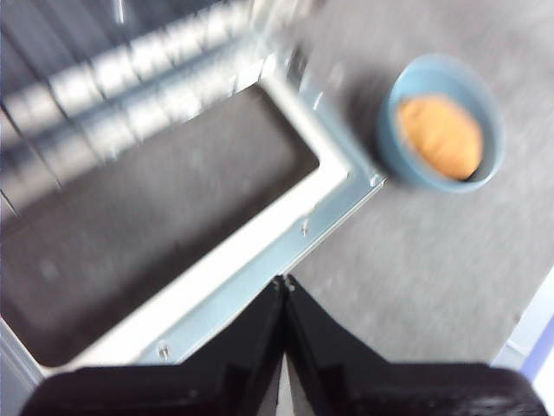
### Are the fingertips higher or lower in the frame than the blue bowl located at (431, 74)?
Lower

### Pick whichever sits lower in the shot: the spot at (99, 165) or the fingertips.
The fingertips

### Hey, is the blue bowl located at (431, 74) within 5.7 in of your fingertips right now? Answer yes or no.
No

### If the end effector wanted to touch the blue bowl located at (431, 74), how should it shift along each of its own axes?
5.4 in right; 2.3 in up; 11.3 in forward

